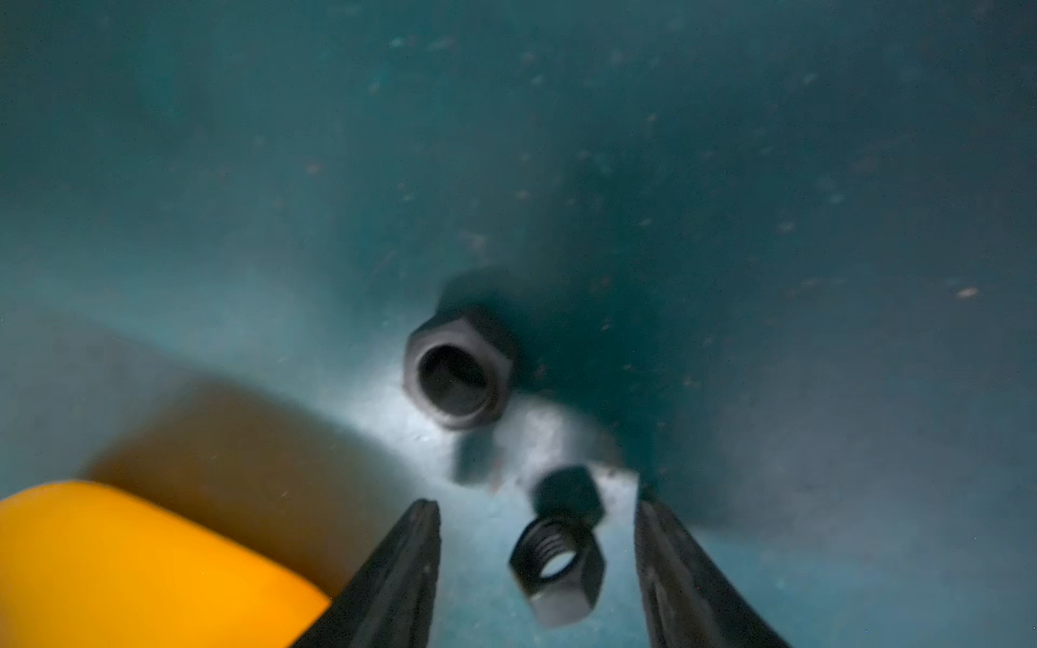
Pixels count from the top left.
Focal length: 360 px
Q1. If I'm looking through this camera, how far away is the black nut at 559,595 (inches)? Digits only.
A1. 3.4

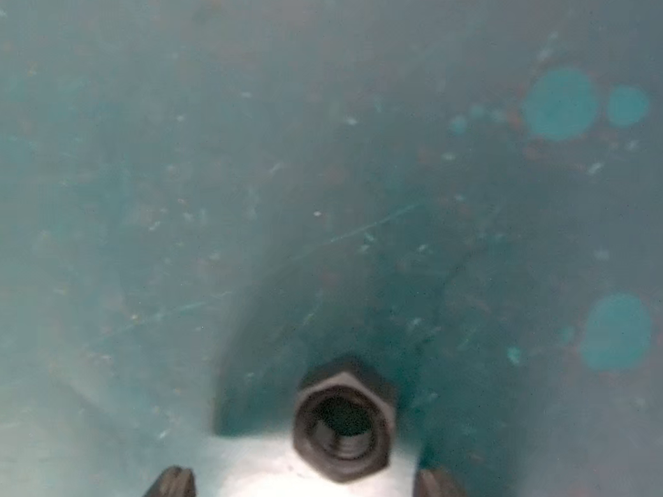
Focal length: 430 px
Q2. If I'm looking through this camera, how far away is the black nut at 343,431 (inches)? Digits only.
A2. 3.9

